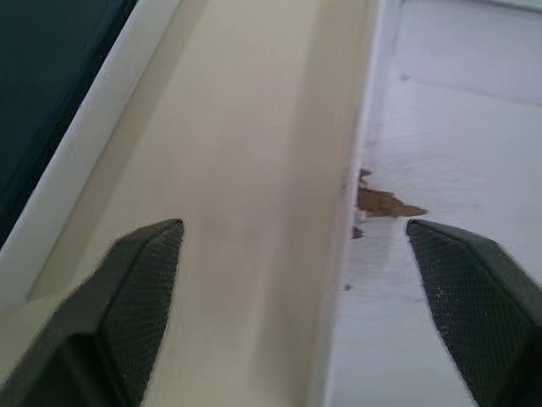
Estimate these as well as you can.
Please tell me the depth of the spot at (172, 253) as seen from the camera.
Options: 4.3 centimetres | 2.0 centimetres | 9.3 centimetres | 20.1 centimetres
9.3 centimetres
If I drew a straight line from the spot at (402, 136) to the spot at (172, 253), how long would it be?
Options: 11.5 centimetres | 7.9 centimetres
11.5 centimetres
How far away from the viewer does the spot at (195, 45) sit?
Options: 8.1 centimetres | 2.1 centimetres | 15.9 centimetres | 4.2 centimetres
15.9 centimetres
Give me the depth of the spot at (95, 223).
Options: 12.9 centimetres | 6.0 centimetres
12.9 centimetres
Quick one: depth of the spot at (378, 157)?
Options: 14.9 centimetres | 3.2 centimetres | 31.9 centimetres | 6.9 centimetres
14.9 centimetres
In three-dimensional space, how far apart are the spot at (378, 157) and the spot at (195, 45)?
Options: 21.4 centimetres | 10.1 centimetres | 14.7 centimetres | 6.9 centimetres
10.1 centimetres
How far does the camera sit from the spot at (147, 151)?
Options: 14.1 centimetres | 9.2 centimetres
14.1 centimetres
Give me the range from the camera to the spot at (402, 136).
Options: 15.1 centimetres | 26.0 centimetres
15.1 centimetres
